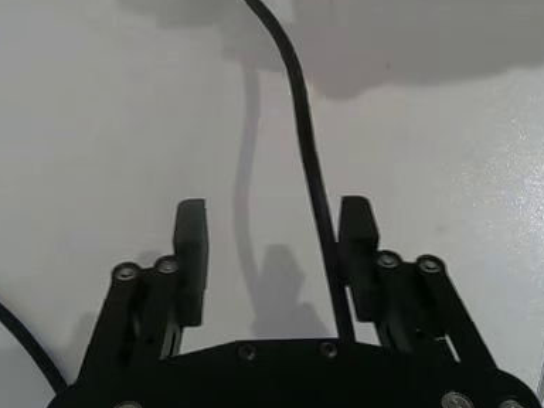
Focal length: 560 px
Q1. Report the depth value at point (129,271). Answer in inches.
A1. 6.0 in

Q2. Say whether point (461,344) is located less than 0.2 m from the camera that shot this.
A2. yes

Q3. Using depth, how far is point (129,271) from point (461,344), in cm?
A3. 8.7 cm

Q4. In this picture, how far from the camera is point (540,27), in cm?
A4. 27.1 cm

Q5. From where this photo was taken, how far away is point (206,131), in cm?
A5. 26.2 cm

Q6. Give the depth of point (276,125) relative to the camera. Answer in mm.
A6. 262 mm

